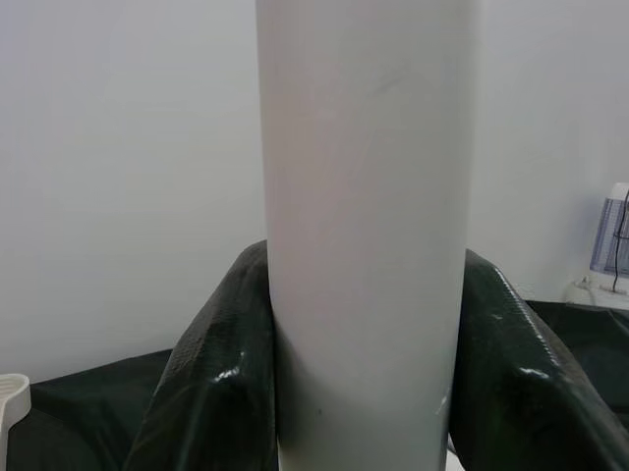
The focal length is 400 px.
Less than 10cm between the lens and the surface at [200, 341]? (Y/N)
Y
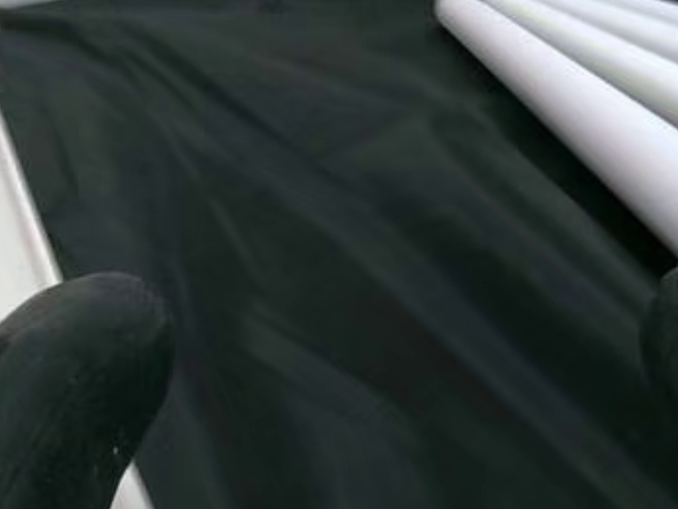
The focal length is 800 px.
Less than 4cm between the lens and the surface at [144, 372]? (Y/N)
N
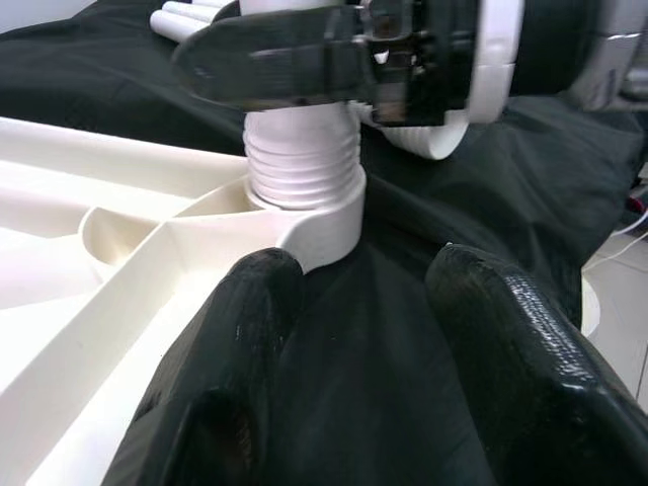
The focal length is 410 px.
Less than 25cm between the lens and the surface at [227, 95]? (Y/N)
Y
